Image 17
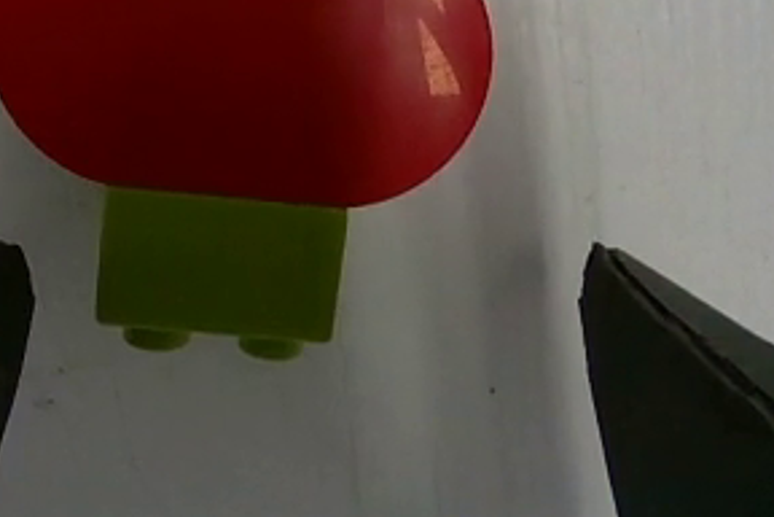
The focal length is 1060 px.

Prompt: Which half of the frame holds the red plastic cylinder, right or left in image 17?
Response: left

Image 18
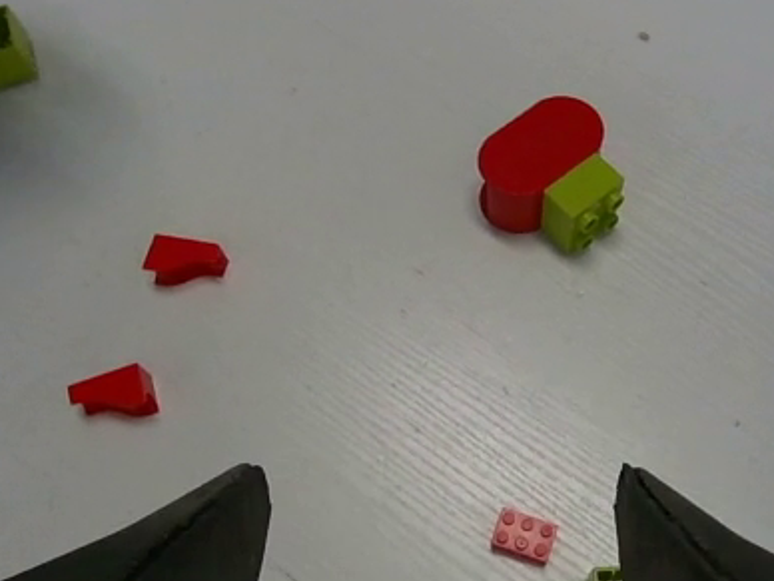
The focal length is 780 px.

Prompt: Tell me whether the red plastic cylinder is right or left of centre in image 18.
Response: right

